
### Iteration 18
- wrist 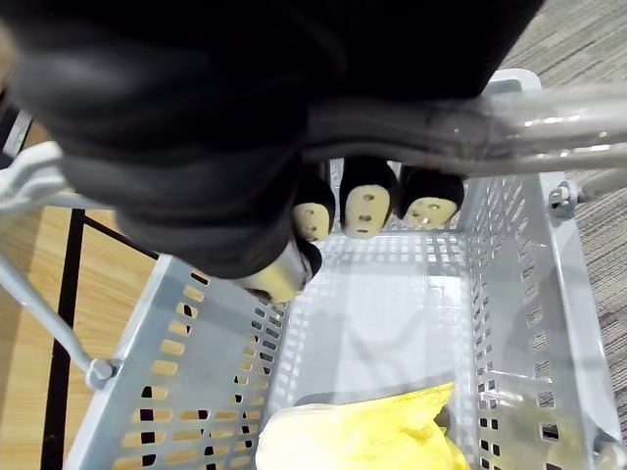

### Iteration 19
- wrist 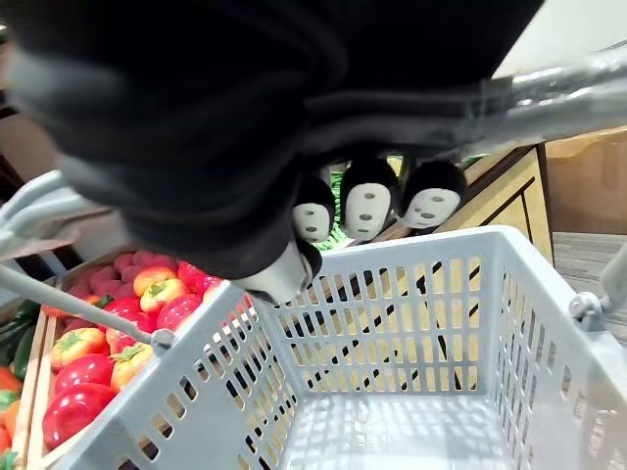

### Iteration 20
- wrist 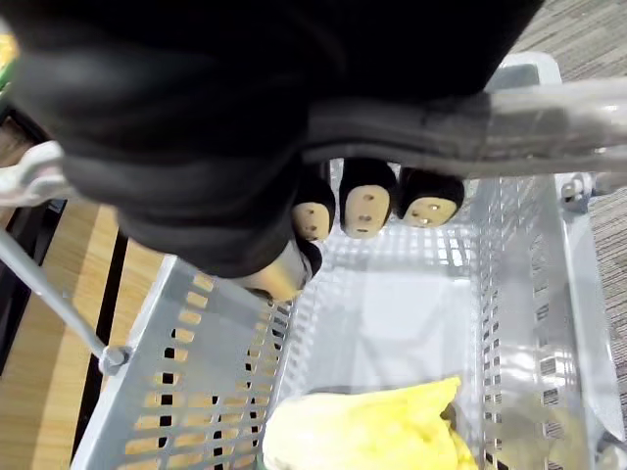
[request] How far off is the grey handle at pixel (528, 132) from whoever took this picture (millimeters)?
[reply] Approx. 60 millimeters
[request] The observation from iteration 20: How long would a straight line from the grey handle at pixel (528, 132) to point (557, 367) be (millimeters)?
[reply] Approx. 118 millimeters
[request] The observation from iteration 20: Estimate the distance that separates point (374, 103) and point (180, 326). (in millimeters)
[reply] Approx. 212 millimeters
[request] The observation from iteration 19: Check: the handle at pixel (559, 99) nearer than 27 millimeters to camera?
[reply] No
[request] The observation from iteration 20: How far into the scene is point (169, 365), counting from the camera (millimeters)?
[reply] Approx. 212 millimeters
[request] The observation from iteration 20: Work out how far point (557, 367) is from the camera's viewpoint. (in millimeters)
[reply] Approx. 126 millimeters
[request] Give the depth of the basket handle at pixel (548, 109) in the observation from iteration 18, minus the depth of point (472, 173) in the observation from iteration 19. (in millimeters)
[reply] -620 millimeters
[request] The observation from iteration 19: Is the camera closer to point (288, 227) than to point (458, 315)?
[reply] Yes
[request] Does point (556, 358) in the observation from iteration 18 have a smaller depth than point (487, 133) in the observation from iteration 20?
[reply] No
